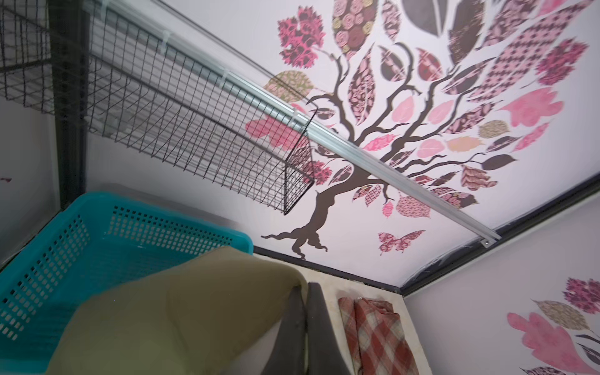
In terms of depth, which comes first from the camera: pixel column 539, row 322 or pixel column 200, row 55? Pixel column 200, row 55
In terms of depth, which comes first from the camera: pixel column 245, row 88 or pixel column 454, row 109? Pixel column 245, row 88
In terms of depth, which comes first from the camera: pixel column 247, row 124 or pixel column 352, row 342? Pixel column 247, row 124
